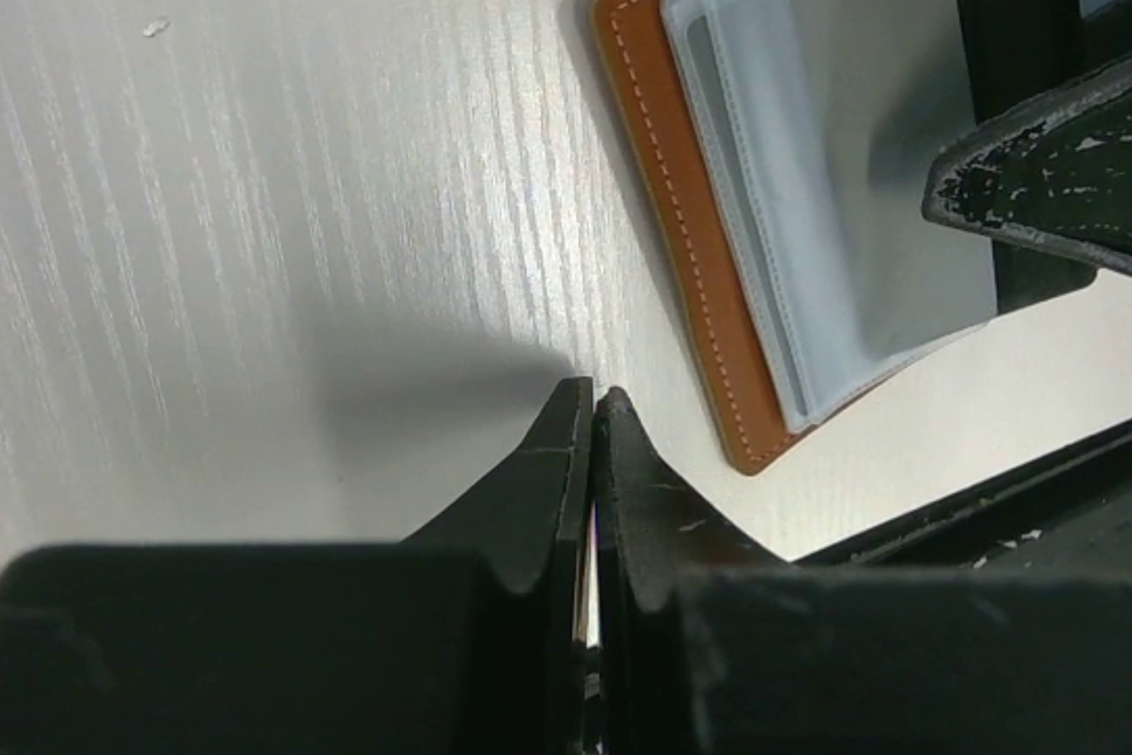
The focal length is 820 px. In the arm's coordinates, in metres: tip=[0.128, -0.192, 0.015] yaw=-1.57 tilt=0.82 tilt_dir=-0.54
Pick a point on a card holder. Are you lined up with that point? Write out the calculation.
Card holder: pixel (714, 57)
Going straight down, the gripper lands at: (576, 399)
Error right in the image ≈ 0.023 m
Error up in the image ≈ 0.062 m
Image right, in the arm's axes = (cos(yaw), sin(yaw)) = (cos(-1.57), sin(-1.57)) = (0.001, -1.000)
Image up, in the arm's axes = (-sin(yaw), cos(yaw)) = (1.000, 0.001)
Move = error right × image right + error up × image up = 0.023 × (0.001, -1.000) + 0.062 × (1.000, 0.001) = (0.062, -0.023) m
Target = tip + move = (0.128, -0.192) + (0.062, -0.023) = (0.190, -0.215) m
Distance to move = √(0.062² + (-0.023)²) = 0.066 m
Lined up (within 0.02 m)? 0.066 ≥ 0.02, so no
